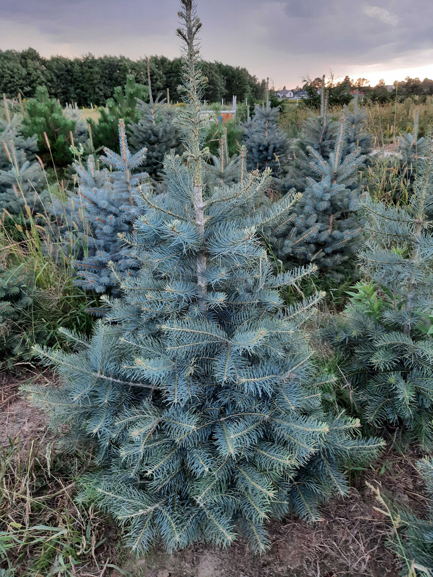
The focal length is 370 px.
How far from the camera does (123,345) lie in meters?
1.89

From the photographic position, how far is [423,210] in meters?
2.09

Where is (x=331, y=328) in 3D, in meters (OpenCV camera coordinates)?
(0.81, 0.28, 2.63)

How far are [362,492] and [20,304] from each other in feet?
8.69

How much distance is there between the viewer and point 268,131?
17.7 ft

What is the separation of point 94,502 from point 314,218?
2.93 meters

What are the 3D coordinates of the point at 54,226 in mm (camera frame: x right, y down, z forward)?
(-1642, -632, 3793)

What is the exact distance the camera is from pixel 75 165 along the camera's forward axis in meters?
3.51

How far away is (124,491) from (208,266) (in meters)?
1.09

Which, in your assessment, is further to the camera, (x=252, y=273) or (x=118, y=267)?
(x=118, y=267)

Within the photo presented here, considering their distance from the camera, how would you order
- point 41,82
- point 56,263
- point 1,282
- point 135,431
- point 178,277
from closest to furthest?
point 135,431, point 178,277, point 1,282, point 56,263, point 41,82

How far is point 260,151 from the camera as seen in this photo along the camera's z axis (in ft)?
18.0

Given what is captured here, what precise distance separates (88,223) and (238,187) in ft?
6.70

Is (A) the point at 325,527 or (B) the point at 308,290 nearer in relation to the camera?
(A) the point at 325,527

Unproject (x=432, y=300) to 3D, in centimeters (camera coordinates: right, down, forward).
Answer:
(123, 7, 213)

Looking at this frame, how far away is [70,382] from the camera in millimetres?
1984

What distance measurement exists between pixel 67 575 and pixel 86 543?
13cm

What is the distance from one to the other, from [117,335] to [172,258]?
57cm

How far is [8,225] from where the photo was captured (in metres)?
4.07

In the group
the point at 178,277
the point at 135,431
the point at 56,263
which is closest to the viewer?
the point at 135,431

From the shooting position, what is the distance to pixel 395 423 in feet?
7.42

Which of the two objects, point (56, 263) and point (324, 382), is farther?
point (56, 263)

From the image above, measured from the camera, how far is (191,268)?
177 cm
